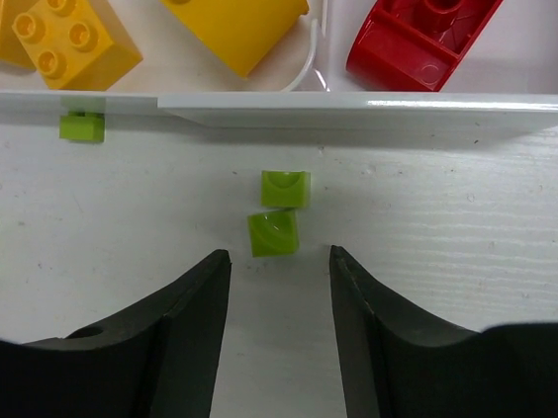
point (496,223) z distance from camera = 14 cm
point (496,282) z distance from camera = 14 cm
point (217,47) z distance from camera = 12 cm
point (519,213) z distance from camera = 14 cm
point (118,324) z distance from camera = 8 cm
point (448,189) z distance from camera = 14 cm
